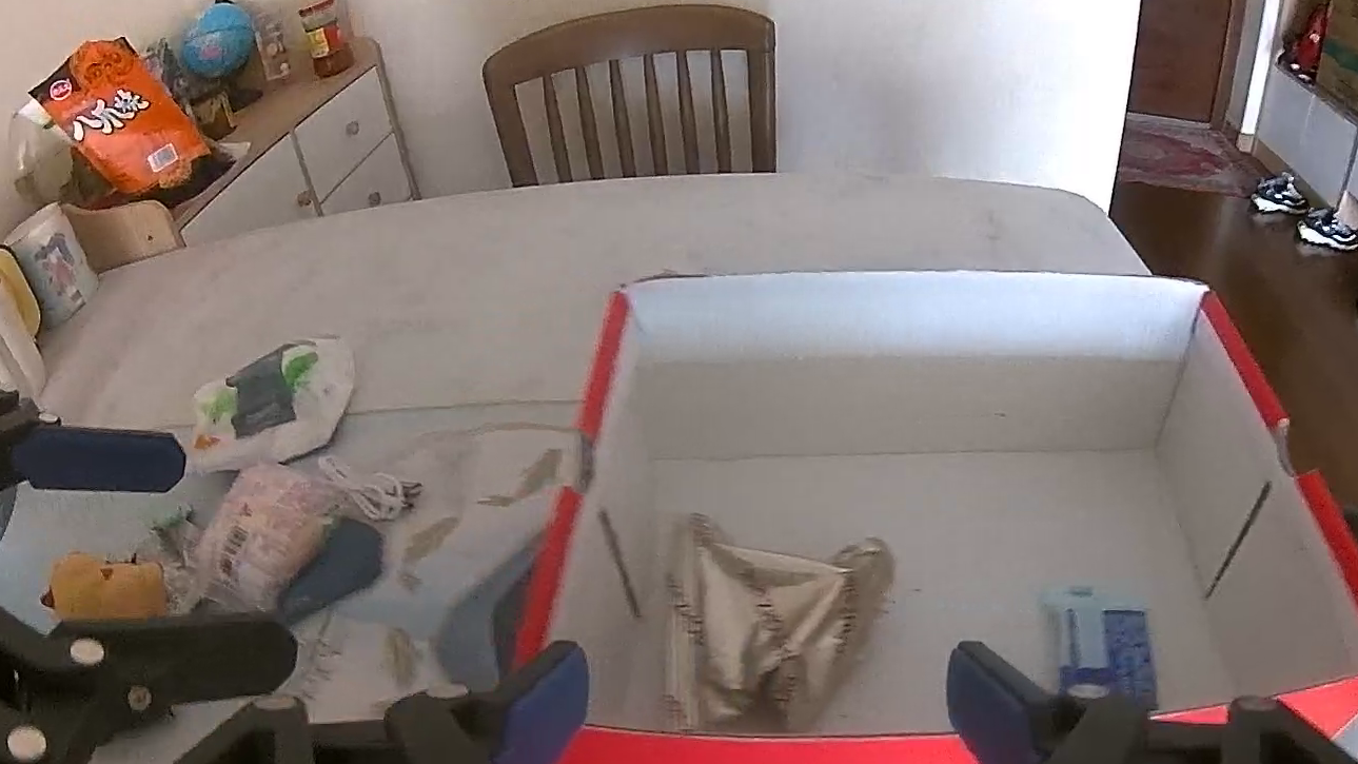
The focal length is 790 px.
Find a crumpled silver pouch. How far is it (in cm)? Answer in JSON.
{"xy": [779, 607], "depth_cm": 29.2}
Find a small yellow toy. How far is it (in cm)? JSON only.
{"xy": [104, 586], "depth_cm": 28.9}
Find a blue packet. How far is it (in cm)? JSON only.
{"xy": [1105, 633], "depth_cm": 30.4}
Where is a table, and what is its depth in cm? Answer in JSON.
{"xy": [789, 228], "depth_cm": 57.1}
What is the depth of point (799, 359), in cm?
36.0
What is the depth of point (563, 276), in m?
0.55
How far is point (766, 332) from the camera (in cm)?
35.0
